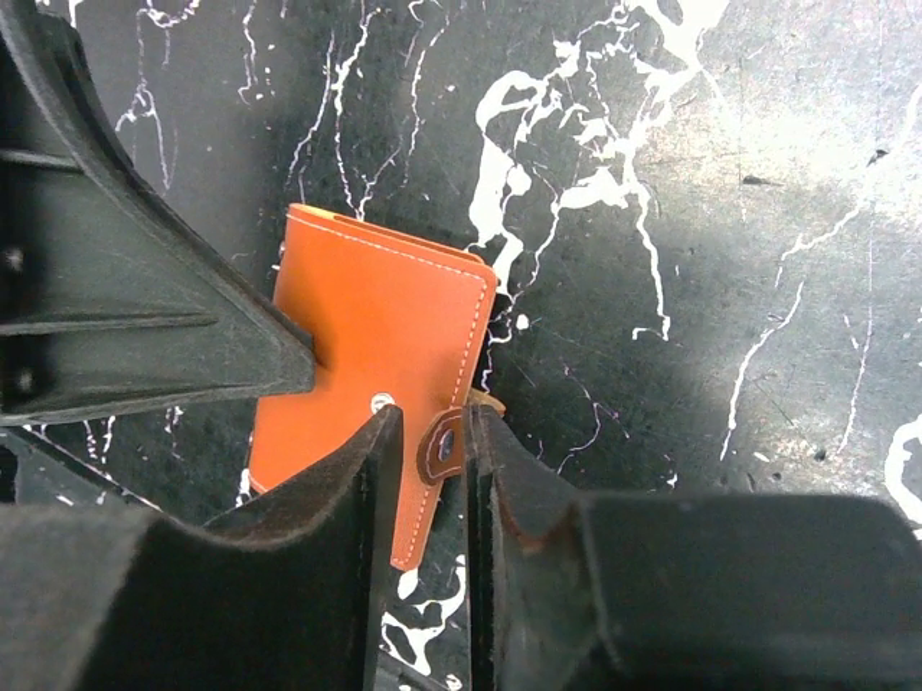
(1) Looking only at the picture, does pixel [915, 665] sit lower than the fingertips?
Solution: Yes.
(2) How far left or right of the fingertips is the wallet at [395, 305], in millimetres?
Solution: Laterally, the wallet at [395, 305] lies away from the gripper tips by 11mm left.
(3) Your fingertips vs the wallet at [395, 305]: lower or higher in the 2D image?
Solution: The fingertips are lower in the 2D image.
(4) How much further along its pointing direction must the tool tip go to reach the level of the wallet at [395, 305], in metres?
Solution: The forward distance from the fingertips along the gripper's axis to the wallet at [395, 305] is 0.039m.
